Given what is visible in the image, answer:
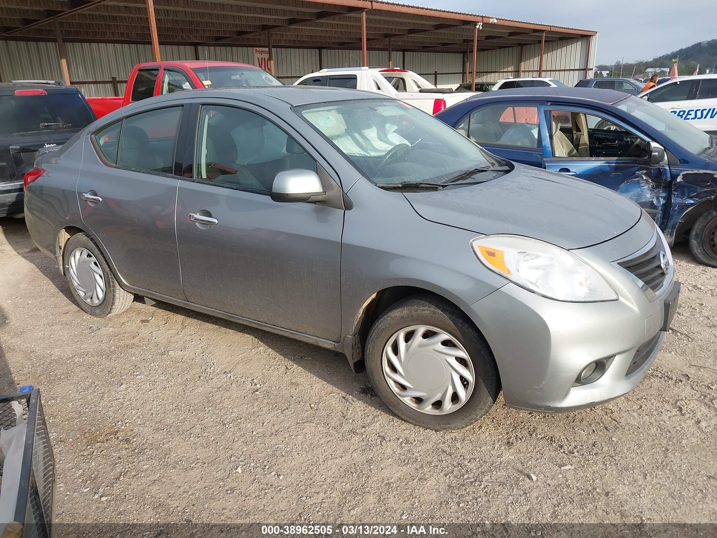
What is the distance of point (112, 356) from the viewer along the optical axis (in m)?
3.77

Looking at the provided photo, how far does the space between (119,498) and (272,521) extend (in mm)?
733

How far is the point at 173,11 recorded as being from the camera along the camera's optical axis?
16078 millimetres

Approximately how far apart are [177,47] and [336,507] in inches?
927

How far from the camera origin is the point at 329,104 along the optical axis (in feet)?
11.0

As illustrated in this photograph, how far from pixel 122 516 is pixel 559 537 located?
1819 millimetres

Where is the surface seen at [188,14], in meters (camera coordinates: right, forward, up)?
(-5.16, 16.72, 7.72)

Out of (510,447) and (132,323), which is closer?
(510,447)

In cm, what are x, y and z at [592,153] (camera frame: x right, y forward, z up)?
(230, 542, 114)

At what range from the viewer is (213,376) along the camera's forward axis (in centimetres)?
346

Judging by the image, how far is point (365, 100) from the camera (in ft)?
11.8

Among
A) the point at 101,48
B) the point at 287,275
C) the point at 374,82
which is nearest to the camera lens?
the point at 287,275

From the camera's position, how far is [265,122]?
125 inches

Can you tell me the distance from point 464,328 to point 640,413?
1177 millimetres

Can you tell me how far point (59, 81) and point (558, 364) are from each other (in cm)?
808

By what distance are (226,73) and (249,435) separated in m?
7.26

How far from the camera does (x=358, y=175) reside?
112 inches

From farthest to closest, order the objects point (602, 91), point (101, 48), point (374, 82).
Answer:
point (101, 48), point (374, 82), point (602, 91)

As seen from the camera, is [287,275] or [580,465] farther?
[287,275]

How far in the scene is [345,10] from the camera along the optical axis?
15.5 metres

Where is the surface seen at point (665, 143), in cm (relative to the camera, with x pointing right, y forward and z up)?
(275, 494, 112)

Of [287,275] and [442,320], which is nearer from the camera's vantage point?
[442,320]

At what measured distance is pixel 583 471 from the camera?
251 cm
